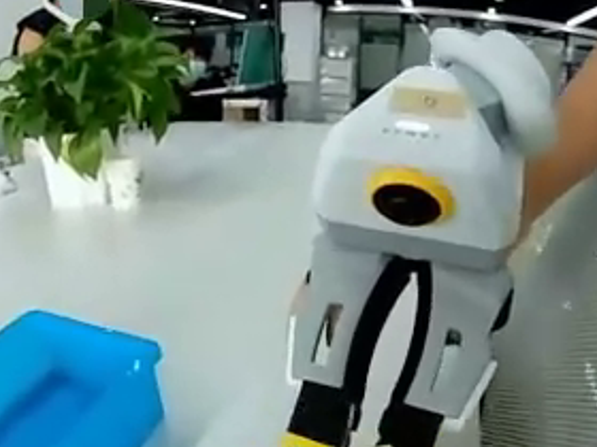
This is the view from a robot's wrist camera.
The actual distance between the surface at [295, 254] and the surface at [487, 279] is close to 14in.
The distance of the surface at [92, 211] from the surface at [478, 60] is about 26in.
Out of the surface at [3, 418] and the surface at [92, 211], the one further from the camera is the surface at [92, 211].
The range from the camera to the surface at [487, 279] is 6in.
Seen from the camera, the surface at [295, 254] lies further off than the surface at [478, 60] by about 15in.
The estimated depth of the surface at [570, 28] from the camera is 185in.
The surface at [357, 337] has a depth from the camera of 7in.
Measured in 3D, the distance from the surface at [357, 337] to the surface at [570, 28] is 247in.
